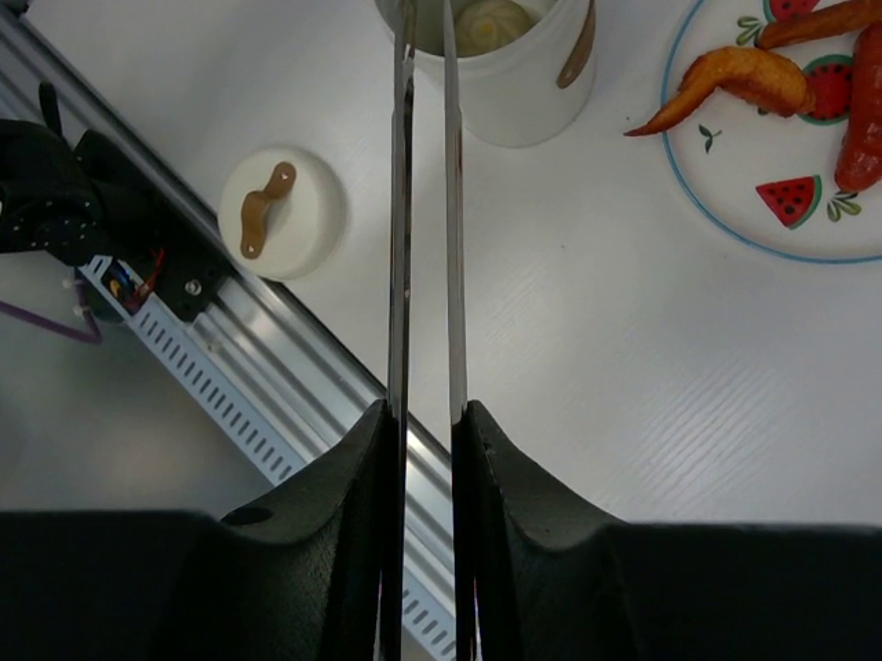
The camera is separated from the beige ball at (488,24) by 34 cm.
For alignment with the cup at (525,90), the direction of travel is right.
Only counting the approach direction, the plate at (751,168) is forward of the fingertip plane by 22 cm.
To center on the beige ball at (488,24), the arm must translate right.
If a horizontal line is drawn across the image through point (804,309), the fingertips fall below it.
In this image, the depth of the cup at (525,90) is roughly 29 cm.
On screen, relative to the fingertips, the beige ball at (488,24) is higher.
